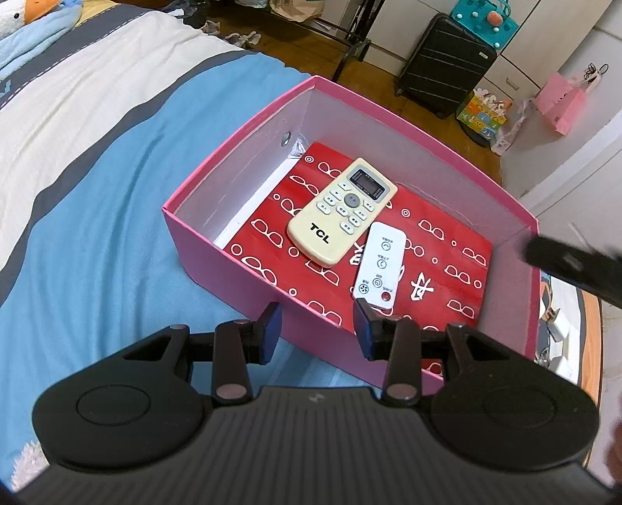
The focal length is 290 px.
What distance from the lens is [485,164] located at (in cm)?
135.6

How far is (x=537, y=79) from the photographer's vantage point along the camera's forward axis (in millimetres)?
1074

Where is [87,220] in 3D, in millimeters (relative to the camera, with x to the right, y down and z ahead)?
(-223, -19, 224)

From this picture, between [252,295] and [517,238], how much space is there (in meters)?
0.285

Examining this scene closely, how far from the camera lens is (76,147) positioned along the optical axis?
25.1 centimetres

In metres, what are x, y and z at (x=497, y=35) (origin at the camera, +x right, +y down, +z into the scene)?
(0.856, -0.948, 0.885)

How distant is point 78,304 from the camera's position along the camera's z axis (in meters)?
0.187

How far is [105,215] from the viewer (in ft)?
0.764

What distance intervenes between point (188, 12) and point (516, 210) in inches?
42.68

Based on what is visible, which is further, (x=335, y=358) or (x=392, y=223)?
(x=392, y=223)

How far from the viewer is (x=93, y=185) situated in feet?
0.789

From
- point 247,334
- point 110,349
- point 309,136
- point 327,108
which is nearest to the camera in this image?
point 247,334

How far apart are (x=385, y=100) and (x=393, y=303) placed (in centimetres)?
132.0

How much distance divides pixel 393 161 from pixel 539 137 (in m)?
1.425

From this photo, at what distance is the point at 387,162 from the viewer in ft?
0.969

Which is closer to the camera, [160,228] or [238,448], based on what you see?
[238,448]

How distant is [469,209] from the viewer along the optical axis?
0.287 m

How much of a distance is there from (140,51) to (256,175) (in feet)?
1.242

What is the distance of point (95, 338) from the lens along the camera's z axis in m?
0.180

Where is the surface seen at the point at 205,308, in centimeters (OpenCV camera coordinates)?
(-9.1, 5.8, 22.9)

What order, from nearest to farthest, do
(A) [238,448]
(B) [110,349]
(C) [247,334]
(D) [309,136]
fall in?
(A) [238,448]
(C) [247,334]
(B) [110,349]
(D) [309,136]

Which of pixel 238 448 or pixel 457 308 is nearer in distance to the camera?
pixel 238 448

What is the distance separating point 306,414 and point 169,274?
0.219m
